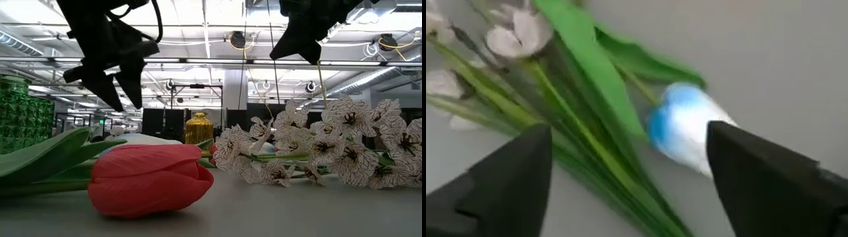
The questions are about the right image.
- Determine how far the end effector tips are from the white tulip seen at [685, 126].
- 7.2cm.
